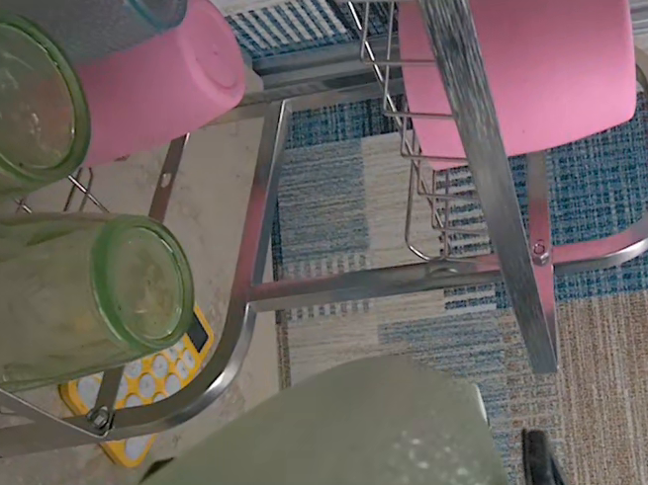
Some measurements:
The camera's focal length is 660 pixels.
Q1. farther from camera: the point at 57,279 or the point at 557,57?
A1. point at 57,279

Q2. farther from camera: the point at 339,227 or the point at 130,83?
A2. point at 339,227

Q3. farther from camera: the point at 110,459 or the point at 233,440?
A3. point at 110,459

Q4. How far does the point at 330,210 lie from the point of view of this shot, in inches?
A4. 33.4

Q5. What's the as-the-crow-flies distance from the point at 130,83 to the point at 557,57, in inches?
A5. 9.3

